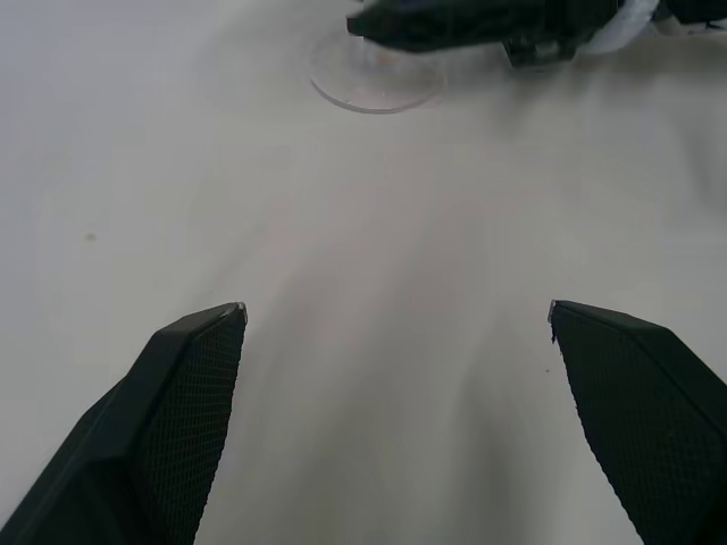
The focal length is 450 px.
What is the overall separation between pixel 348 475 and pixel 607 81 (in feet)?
0.79

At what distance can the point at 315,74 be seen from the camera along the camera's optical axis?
0.24 m

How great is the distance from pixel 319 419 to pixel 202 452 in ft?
0.22

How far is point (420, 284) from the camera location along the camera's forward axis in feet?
0.57

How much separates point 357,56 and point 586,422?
0.743ft

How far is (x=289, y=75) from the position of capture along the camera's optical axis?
23.9cm

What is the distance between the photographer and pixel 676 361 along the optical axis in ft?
0.22

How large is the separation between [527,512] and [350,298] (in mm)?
90

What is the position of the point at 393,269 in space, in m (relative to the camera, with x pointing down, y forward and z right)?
(-0.002, 0.177, 0.012)

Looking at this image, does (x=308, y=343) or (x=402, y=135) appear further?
(x=402, y=135)

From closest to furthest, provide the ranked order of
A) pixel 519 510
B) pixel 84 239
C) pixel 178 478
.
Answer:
pixel 178 478 → pixel 519 510 → pixel 84 239

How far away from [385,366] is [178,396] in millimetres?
96

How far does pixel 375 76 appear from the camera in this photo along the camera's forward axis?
9.43 inches

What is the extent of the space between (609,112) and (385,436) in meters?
0.20

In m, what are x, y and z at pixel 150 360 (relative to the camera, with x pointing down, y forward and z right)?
(0.013, 0.069, -0.033)

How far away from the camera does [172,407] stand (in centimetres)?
6.4

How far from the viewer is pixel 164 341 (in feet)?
0.24

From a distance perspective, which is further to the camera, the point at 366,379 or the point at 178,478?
the point at 366,379

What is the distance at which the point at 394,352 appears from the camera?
0.16m

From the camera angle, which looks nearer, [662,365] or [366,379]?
[662,365]

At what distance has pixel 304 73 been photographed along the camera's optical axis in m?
0.24

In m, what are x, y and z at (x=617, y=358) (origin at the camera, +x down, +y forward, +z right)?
(0.015, 0.077, 0.045)

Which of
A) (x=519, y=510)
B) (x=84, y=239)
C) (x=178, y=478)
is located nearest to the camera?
(x=178, y=478)
